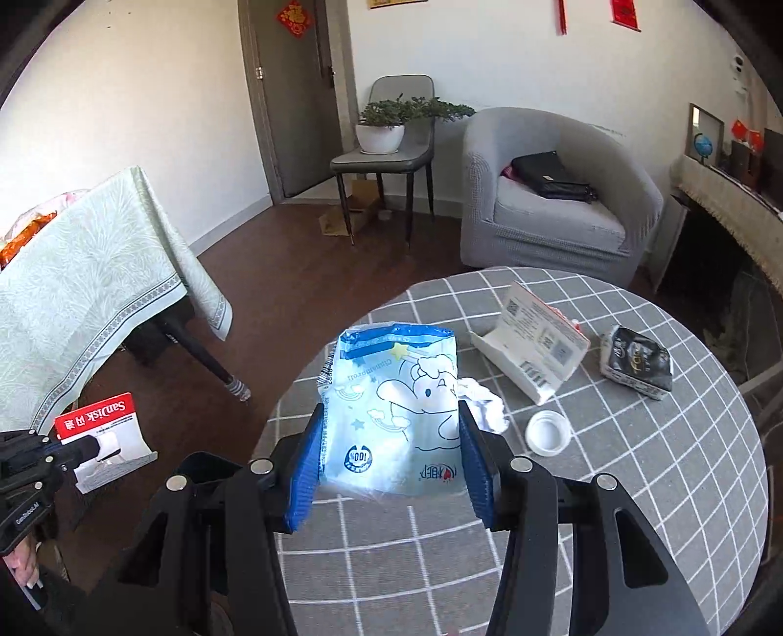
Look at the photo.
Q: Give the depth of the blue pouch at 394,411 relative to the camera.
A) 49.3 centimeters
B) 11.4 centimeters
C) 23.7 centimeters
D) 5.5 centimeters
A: B
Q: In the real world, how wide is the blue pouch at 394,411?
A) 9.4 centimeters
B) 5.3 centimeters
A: B
